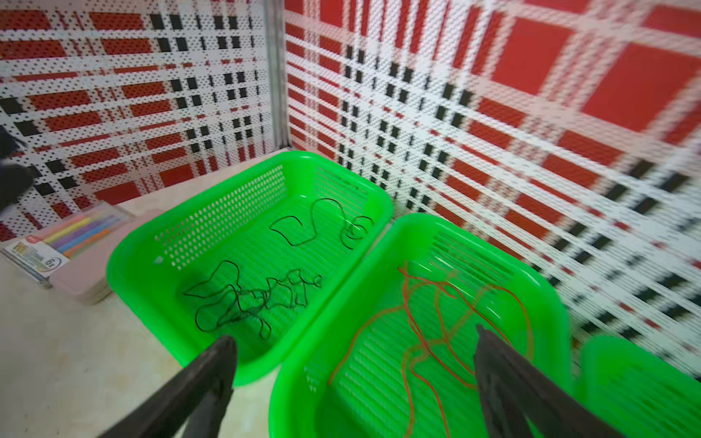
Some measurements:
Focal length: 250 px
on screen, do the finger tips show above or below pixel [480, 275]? The finger tips appear below pixel [480, 275] in the picture.
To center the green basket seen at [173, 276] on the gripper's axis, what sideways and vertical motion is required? You'd move 277 mm to the left and 163 mm down.
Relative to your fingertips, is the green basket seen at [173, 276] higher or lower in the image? The green basket seen at [173, 276] is higher in the image.
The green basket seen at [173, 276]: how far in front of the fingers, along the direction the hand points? Approximately 239 mm.
